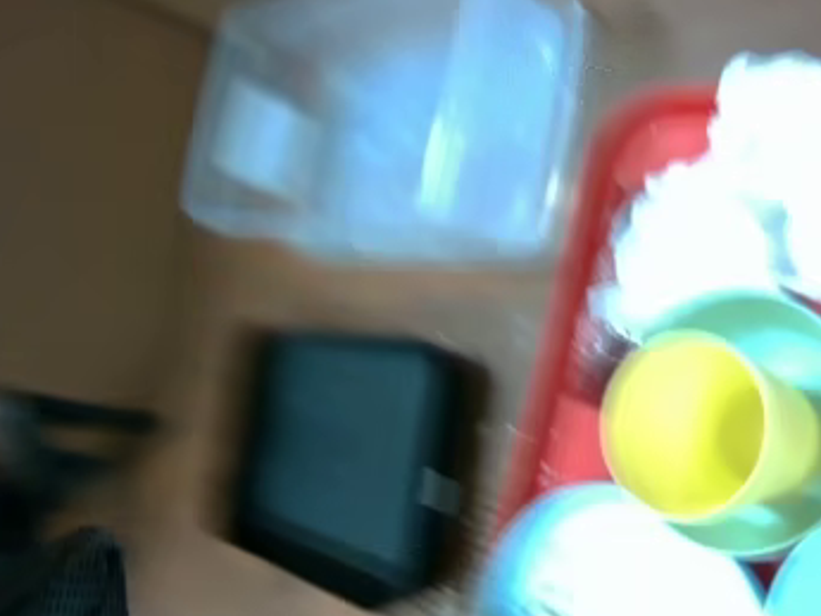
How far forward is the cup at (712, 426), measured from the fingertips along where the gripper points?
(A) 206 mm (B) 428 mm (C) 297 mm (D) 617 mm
A
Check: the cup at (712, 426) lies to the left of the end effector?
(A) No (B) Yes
A
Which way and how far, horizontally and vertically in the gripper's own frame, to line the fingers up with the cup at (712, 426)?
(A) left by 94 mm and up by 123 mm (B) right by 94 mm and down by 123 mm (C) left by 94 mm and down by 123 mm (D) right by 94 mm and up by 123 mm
B
